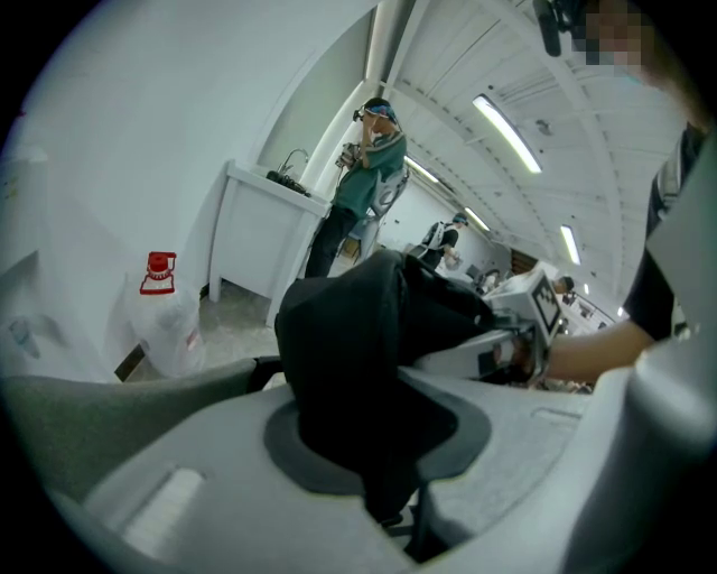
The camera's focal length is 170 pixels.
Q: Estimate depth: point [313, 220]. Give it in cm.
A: 91.8 cm
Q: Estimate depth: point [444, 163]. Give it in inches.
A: 173.8 in
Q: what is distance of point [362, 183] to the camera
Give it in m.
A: 1.168 m
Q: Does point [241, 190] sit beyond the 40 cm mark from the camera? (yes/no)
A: yes
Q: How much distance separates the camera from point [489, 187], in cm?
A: 397.7 cm
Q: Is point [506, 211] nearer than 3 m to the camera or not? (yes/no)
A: no
